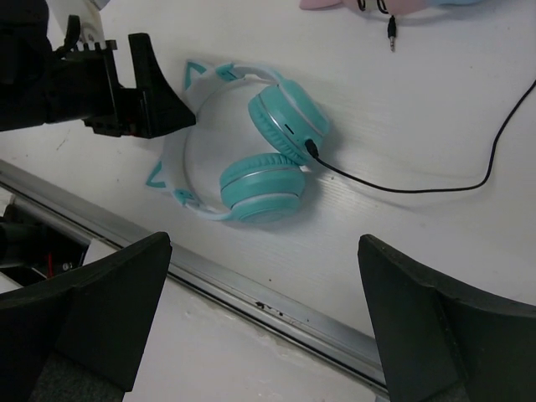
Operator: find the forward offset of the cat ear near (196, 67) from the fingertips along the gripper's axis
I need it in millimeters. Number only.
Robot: 295
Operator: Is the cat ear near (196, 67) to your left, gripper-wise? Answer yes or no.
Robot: yes
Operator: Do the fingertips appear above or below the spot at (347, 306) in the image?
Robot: above
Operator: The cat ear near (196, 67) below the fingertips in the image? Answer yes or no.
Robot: no
